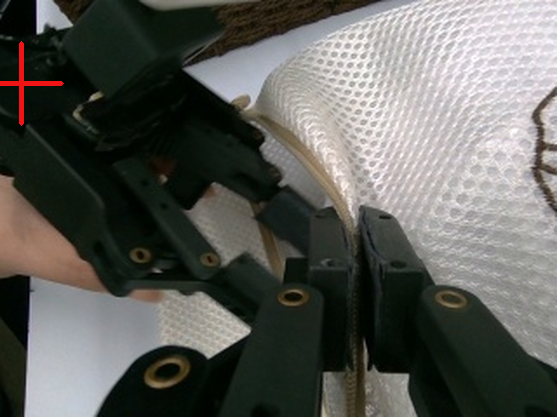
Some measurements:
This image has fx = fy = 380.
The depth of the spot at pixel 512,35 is 13.6 centimeters.
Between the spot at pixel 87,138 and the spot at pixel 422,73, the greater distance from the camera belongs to the spot at pixel 422,73.
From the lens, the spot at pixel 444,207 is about 13.9 centimeters away.
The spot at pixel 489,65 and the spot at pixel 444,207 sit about 6.0 centimeters from each other.
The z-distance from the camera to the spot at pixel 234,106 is 18.6 centimeters.
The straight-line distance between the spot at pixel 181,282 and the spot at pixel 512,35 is 15.1 centimeters.
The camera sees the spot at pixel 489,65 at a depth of 14.2 centimeters.
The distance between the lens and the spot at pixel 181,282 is 12.8 centimeters.
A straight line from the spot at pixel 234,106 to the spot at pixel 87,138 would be 7.6 centimeters long.
